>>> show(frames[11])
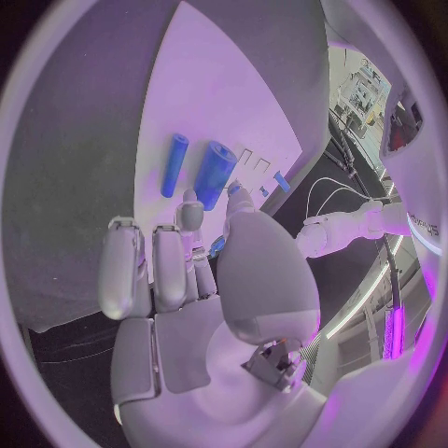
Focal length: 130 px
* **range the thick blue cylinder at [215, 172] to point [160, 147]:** 5 centimetres.
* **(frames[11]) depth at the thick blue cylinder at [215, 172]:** 11 centimetres.
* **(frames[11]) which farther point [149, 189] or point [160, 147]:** Point [149, 189].
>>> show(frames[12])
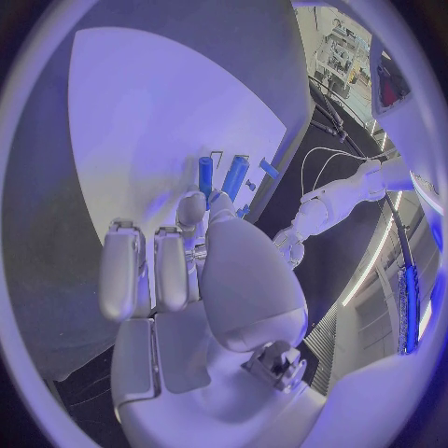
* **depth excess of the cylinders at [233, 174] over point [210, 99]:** 6 centimetres.
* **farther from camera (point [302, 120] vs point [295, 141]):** Point [295, 141].
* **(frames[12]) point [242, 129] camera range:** 15 centimetres.
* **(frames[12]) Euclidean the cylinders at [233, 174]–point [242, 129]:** 5 centimetres.
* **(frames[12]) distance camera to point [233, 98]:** 11 centimetres.
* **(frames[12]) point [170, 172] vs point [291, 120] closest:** Point [170, 172].
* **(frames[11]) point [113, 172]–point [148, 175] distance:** 3 centimetres.
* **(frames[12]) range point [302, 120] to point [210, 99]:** 46 centimetres.
